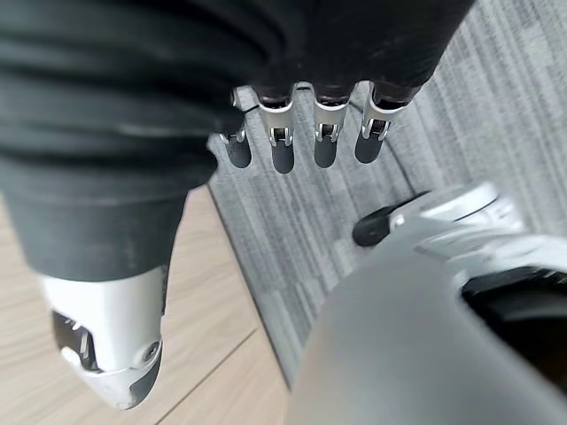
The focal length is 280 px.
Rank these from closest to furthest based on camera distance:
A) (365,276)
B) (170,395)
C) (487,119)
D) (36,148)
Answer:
(36,148) → (365,276) → (170,395) → (487,119)

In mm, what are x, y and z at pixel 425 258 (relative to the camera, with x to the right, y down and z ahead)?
(82, 17, 145)

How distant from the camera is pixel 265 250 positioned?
697 mm

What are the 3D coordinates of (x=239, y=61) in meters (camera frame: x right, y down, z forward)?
(-0.005, -0.030, 0.050)

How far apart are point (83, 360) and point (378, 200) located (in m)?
0.61

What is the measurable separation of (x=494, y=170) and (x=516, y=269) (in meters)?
0.51

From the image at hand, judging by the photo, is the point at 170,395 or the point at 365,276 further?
the point at 170,395

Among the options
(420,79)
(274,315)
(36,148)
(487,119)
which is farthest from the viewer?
(274,315)

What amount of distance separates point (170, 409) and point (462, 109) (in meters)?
0.74

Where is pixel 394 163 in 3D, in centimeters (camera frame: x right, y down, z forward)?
(25.9, -12.8, 57.5)

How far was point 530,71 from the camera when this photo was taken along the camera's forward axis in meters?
0.48

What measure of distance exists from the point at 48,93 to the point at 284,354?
76.9cm

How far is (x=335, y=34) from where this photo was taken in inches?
2.41

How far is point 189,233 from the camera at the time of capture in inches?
23.79

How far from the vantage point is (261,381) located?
25.69 inches

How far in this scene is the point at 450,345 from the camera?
0.09m

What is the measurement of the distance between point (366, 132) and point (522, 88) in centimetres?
55.3

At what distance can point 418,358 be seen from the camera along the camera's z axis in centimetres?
8.9

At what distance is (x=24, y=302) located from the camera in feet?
1.06

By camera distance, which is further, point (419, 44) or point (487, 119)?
point (487, 119)

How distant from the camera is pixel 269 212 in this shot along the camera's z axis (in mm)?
678

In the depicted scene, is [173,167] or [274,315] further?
[274,315]

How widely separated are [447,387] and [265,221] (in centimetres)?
61.5
